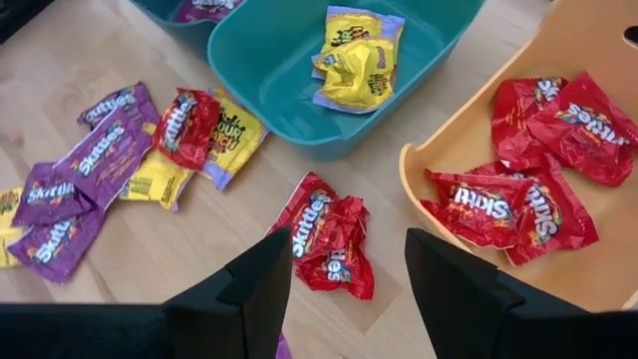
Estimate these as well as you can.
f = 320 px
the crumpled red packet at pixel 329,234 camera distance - 10.0 inches
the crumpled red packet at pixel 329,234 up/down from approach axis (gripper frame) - 2.8 inches down
